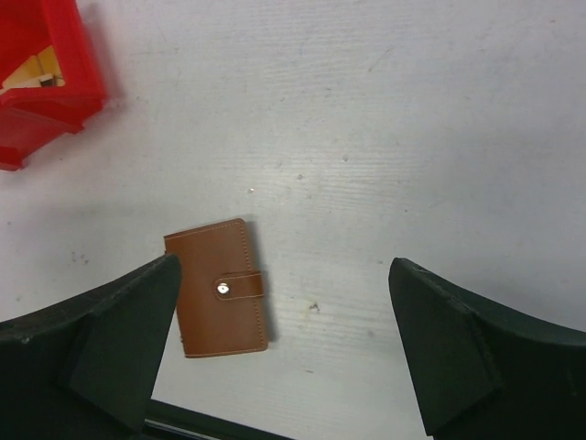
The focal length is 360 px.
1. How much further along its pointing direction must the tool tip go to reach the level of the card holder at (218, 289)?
~5.7 cm
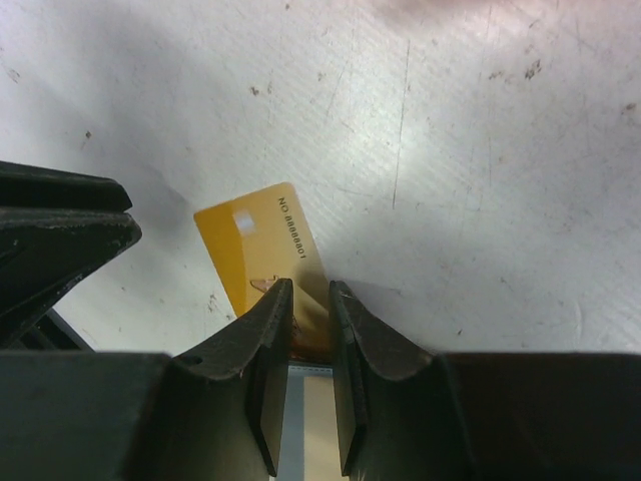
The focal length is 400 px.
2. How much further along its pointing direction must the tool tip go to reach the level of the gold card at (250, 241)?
~2.2 cm
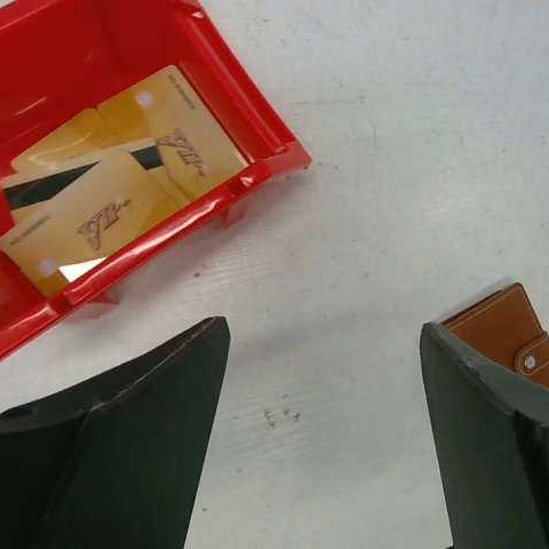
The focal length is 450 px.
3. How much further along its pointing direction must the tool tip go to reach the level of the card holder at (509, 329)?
~8.9 cm
